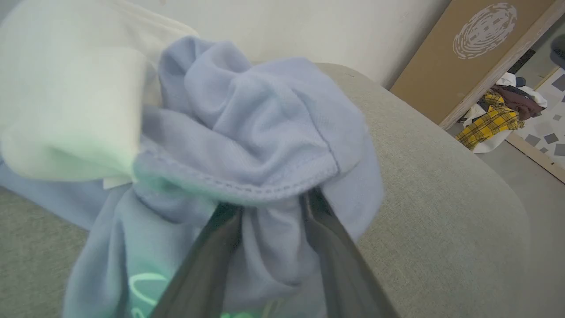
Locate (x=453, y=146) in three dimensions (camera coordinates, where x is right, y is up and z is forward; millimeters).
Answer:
(292, 12, 363)

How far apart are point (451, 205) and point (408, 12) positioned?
30.71 inches

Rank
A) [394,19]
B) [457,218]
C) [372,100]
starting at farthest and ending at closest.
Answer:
[394,19], [372,100], [457,218]

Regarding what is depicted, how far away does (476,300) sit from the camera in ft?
0.575

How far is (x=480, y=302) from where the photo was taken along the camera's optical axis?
176 millimetres

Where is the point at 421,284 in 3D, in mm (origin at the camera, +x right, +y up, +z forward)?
(111, -102, 167)

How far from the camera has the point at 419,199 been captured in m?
0.235

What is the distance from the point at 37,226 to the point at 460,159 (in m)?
0.470

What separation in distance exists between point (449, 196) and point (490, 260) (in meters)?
0.075

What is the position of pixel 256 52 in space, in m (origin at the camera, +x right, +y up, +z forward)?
(-0.058, 0.245, 0.531)

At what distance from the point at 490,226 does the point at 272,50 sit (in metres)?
0.533

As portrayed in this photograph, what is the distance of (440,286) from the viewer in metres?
0.171

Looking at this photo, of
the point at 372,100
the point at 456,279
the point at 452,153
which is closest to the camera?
the point at 456,279

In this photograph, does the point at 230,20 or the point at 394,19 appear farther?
the point at 394,19

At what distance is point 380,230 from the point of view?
0.188 meters

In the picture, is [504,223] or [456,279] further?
[504,223]

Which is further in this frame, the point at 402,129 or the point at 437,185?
the point at 402,129

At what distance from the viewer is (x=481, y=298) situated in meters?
0.178

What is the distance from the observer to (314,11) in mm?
538

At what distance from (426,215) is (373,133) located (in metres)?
0.126

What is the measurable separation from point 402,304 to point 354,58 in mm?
768

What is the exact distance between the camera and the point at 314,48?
625 millimetres

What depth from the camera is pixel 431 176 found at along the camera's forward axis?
27.3cm
